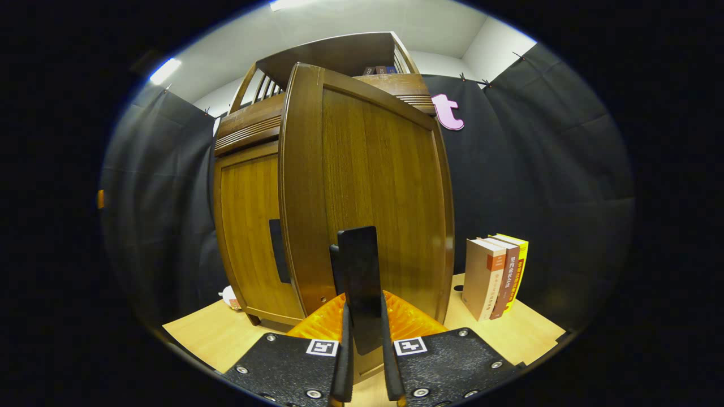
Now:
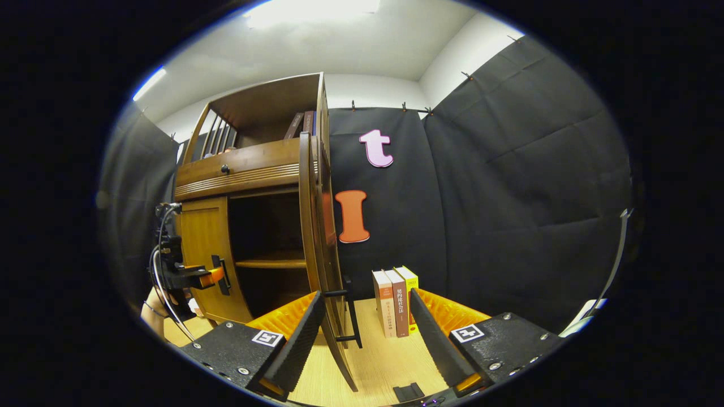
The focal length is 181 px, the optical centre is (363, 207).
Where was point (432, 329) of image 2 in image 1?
on the gripper
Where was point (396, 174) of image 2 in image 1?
[468, 139]
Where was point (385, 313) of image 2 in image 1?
[490, 289]
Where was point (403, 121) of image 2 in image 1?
[466, 90]
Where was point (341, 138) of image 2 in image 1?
hidden
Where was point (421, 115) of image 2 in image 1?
[480, 86]
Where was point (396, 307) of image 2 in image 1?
[504, 281]
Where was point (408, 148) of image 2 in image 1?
[475, 115]
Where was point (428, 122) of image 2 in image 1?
[488, 94]
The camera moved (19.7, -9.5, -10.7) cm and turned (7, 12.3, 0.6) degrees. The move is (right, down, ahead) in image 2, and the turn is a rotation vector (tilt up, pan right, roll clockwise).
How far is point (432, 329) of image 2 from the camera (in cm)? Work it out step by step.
Same point in image 1: it moves with the camera, so can't triangulate
Estimated depth ≈ 8.0 cm
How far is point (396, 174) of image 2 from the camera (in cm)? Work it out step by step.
Same point in image 1: (468, 139)
Lens distortion: too large to triangulate
Estimated depth ≈ 108.8 cm
